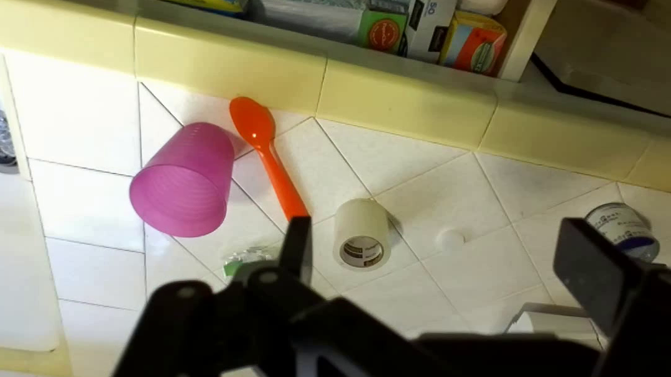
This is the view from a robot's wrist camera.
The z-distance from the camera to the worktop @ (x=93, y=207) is 48.5 cm.
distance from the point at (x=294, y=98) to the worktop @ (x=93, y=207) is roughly 25.5 cm
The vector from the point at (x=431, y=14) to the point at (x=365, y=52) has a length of 11.1 cm.
